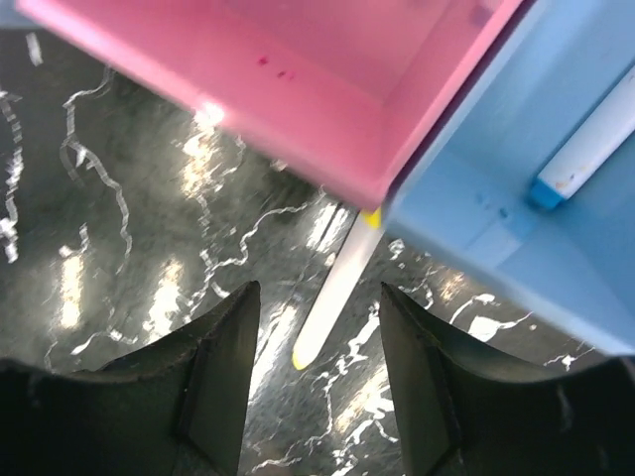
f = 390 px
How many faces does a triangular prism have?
A triangular prism has five faces.
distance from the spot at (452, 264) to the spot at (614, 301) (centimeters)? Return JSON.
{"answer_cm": 5.3}
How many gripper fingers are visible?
There are two gripper fingers.
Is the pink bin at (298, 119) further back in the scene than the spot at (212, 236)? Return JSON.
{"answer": false}
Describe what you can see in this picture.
Two black gripper fingers point toward a white stick with yellow ends on a dark, marbled surface, with a pink bin and a blue bin above it.
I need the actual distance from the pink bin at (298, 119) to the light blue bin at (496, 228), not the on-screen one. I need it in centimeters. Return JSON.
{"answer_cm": 5.7}
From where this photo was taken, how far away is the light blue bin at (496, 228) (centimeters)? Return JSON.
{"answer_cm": 9.9}
